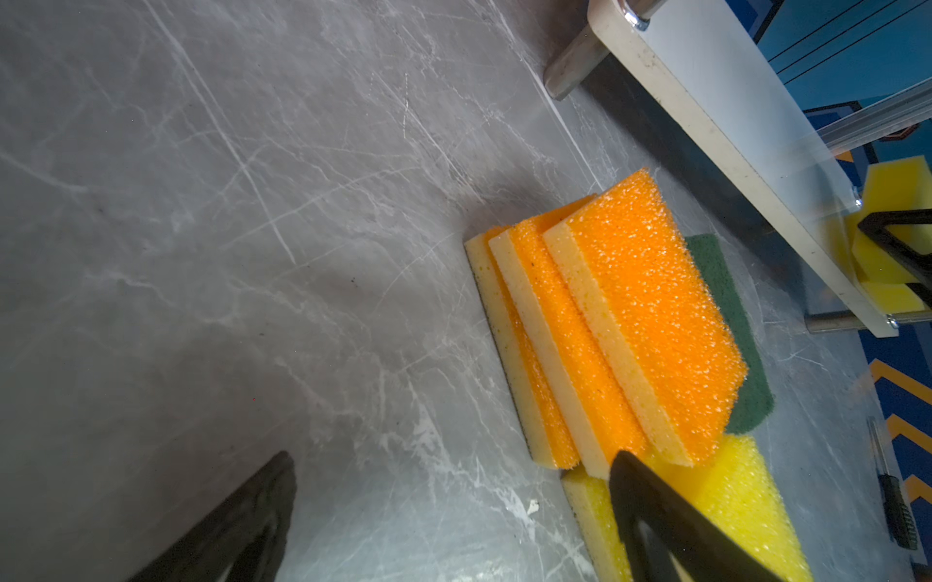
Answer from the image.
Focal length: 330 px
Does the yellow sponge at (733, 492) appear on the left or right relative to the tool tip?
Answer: right
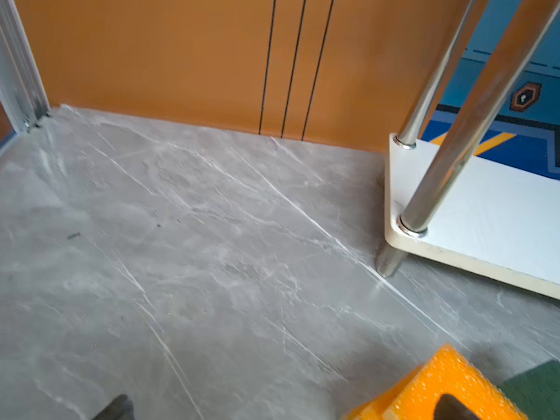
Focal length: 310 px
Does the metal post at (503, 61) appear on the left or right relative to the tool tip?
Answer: right
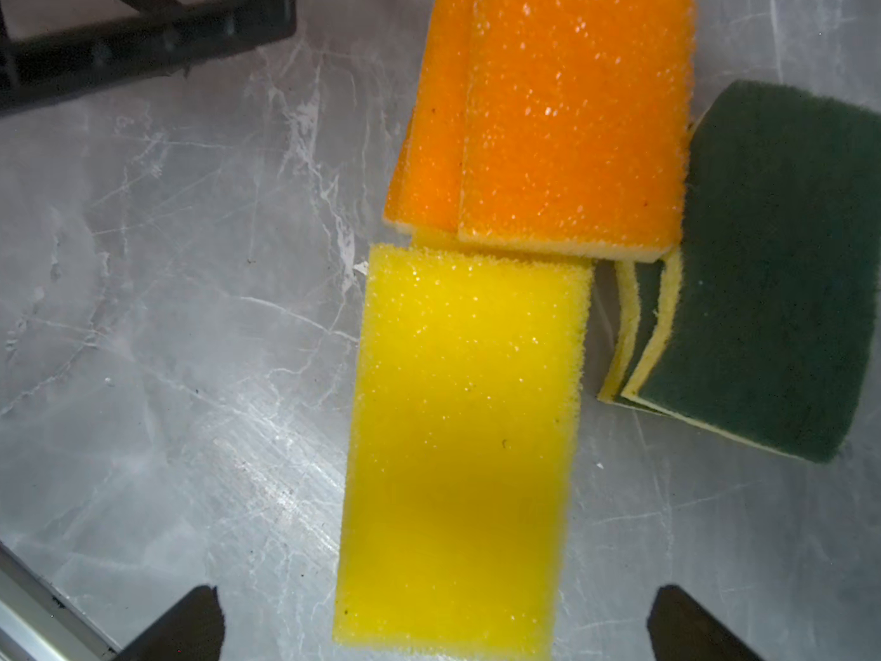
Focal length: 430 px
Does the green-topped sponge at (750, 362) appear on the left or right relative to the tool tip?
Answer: right
